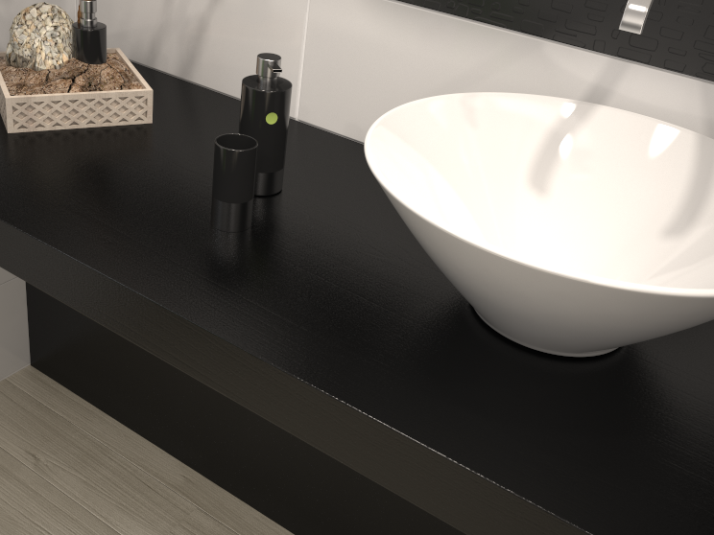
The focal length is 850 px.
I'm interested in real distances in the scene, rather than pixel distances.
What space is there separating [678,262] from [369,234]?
436mm

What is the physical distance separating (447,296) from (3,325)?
1358 mm

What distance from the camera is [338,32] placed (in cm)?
155

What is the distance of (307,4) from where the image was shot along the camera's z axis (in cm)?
157

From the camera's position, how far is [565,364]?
1082 mm

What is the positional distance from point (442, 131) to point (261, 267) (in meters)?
0.33

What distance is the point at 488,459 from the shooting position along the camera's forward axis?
92cm

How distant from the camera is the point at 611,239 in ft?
4.08

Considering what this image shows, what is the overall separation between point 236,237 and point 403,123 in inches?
11.7

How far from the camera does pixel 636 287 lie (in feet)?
2.74

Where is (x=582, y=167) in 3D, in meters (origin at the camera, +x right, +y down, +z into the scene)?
(0.34, -0.15, 1.28)

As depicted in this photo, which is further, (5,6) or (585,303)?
(5,6)

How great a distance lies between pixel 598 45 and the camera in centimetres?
131

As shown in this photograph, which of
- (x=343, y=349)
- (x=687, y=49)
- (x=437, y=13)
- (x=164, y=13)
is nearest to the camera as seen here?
(x=343, y=349)

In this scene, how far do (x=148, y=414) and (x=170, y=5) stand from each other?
3.10ft

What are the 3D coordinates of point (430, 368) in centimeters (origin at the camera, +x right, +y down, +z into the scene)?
(9, 12, 104)

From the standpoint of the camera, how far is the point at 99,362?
205 centimetres

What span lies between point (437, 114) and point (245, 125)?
0.99 feet

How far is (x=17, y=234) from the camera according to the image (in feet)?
3.92

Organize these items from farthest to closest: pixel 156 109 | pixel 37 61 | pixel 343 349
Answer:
pixel 156 109 > pixel 37 61 > pixel 343 349

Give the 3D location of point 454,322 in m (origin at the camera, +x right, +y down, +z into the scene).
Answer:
(0.13, 0.07, 1.13)

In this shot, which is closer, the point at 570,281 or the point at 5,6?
the point at 570,281

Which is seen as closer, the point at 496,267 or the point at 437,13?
the point at 496,267
